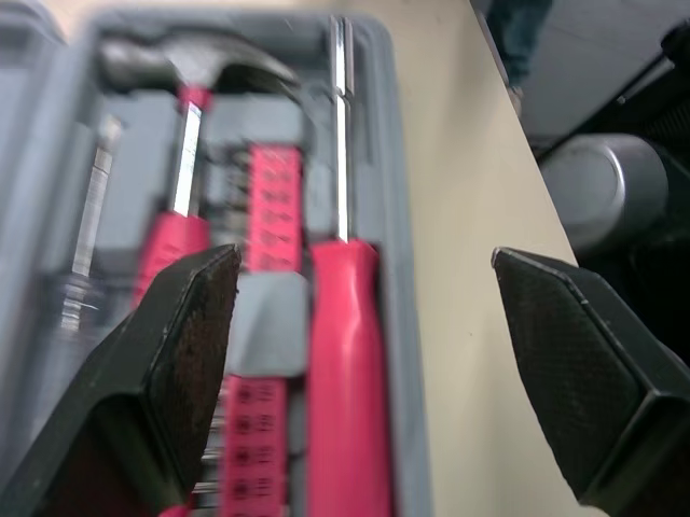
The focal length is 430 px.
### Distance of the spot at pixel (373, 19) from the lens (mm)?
approximately 177mm

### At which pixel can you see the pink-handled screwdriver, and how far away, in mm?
(343, 365), 117mm

